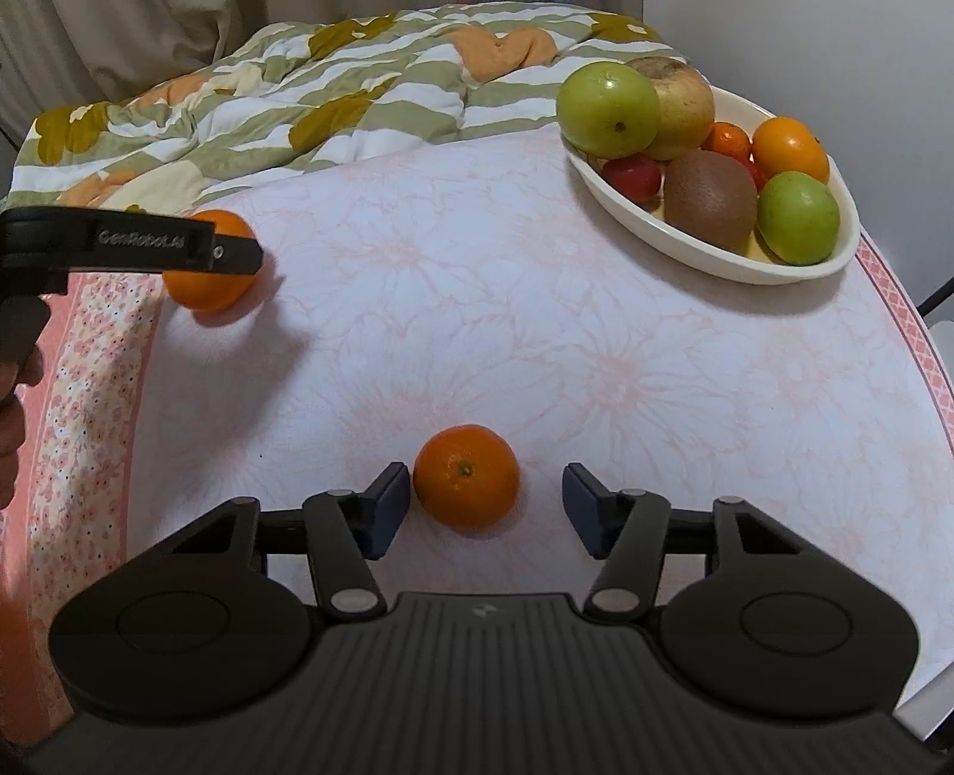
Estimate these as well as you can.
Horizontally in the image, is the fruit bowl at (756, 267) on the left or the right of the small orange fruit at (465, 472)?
right
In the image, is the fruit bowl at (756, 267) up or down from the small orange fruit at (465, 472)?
up
